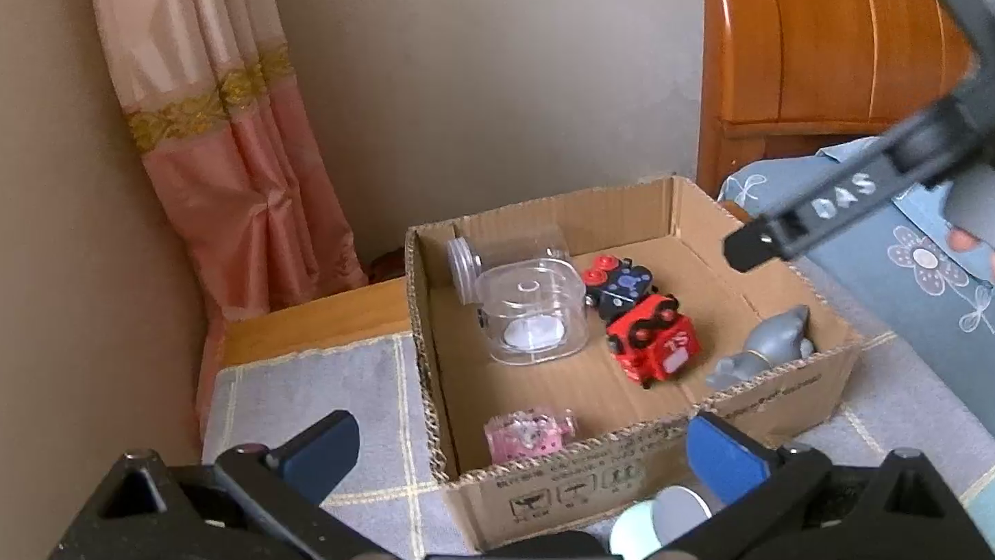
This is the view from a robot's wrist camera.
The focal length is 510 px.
Pushed sideways the short way to the frame's border, which border does the red toy car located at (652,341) hit, right or left?
=> Right.
Gust hitting the red toy car on its centre-facing side: would it move right or left in the photo?
=> Right.
